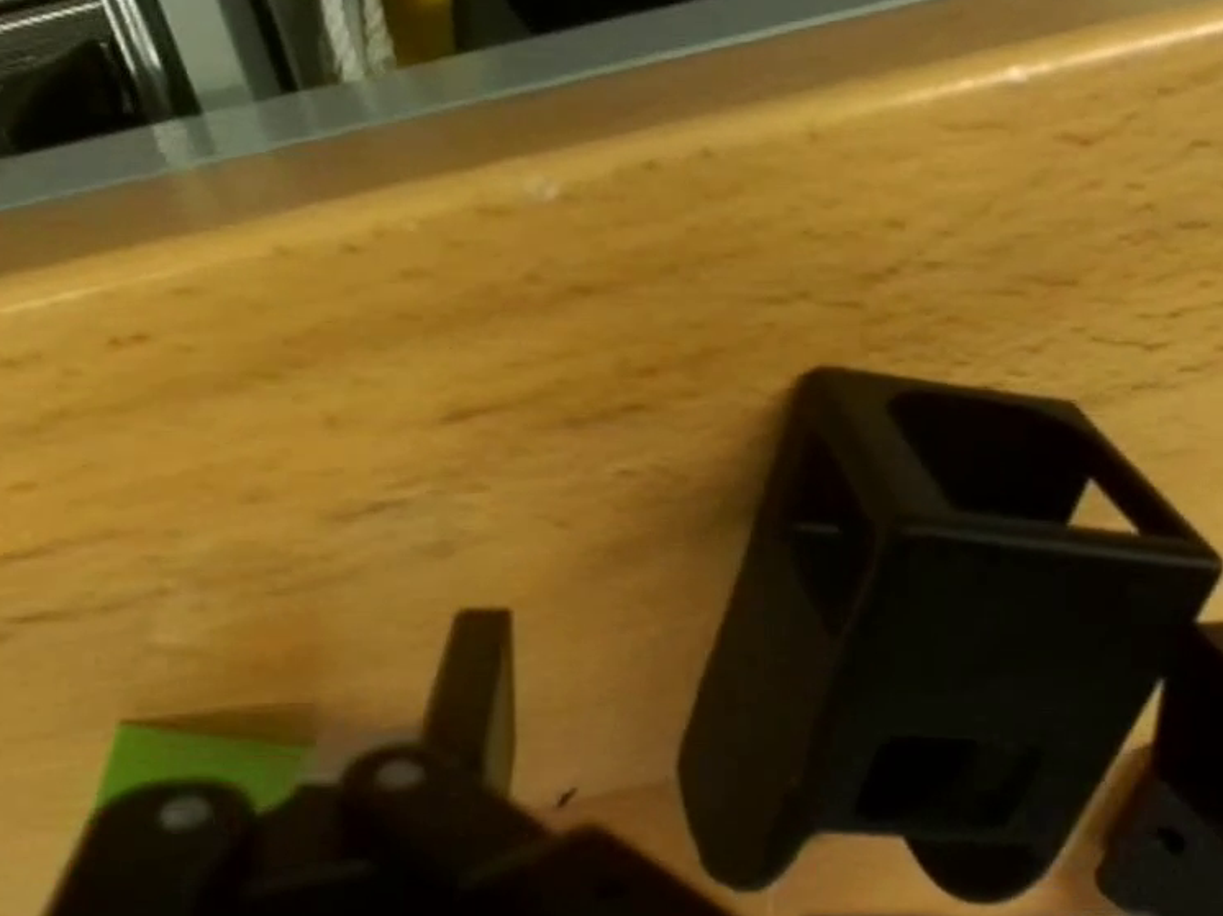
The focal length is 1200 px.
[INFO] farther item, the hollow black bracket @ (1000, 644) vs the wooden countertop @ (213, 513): wooden countertop
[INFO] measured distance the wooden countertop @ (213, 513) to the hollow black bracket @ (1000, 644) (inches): 4.4
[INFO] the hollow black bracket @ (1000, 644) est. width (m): 0.057
